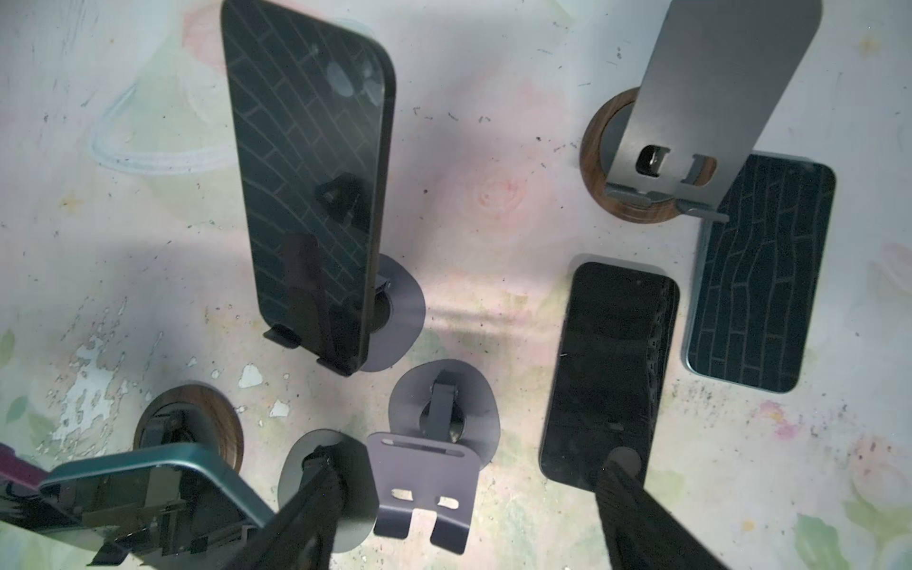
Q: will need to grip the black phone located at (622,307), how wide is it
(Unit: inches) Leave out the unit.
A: 2.8
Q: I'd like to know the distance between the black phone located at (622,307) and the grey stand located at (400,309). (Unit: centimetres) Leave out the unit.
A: 16.3
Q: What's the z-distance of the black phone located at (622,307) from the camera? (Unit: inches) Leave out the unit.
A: 9.0
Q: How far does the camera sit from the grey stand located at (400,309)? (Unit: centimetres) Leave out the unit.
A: 25.1
